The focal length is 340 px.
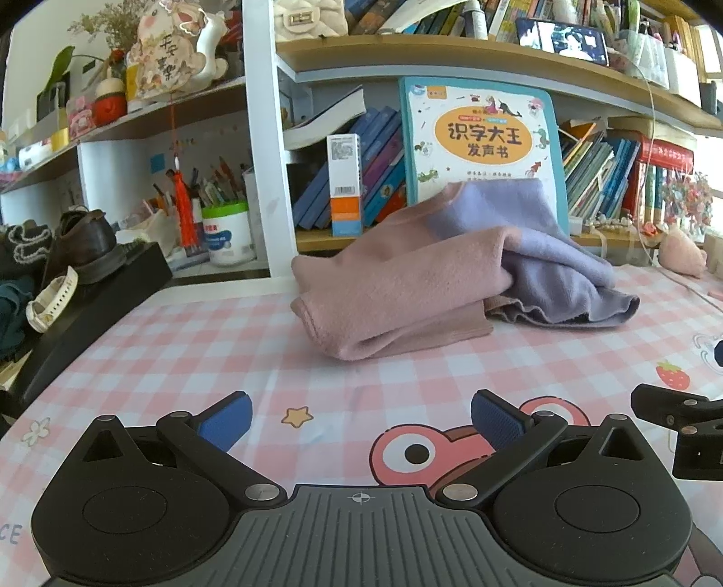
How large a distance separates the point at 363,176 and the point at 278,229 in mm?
154

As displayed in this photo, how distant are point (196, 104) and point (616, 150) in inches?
30.12

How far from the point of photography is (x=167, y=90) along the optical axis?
344 millimetres

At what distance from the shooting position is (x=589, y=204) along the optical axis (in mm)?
481

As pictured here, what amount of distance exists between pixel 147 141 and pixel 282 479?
839mm

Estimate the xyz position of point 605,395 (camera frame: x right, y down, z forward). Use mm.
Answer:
(174, 60, 191)

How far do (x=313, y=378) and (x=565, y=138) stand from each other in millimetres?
533

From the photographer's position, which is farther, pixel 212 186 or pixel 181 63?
pixel 212 186

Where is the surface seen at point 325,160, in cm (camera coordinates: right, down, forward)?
(-5.9, -23.8, 49.4)

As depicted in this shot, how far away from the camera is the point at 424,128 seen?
406mm

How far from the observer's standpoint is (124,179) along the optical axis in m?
0.570

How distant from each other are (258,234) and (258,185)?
0.375ft

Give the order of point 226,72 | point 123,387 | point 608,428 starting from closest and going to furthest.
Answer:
point 608,428 → point 123,387 → point 226,72

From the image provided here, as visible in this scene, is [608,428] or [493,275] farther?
[493,275]

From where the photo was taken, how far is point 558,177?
0.409 metres

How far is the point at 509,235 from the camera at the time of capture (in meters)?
0.254

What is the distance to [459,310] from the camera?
27.3cm

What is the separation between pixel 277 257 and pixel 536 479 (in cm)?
43.7

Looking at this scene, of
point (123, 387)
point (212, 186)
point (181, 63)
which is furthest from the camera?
point (212, 186)

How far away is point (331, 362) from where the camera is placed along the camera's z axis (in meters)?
0.263

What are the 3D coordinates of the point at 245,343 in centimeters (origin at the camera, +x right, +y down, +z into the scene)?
(-10.8, 3.0, 29.7)

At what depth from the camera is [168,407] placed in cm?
21.6

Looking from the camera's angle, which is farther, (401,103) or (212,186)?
(212,186)
